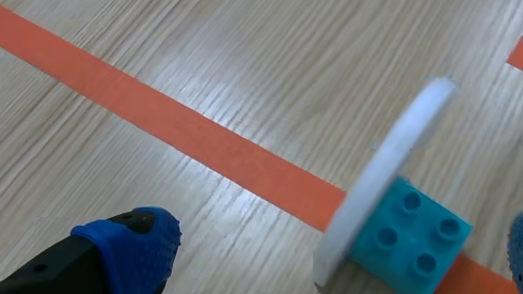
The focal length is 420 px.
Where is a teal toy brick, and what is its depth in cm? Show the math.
Pixel: (408, 245)
Opposite edges: (383, 280), (437, 203)
Span in the image = sqrt((437 - 383)**2 + (280 - 203)**2) = 94 px
True span ~ 3.4 cm
Depth = focal length * true span / span in the image = 420 * 3.4 / 94 = 15.2 cm
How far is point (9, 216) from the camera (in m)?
0.182
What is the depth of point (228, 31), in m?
0.211
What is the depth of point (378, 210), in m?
0.150
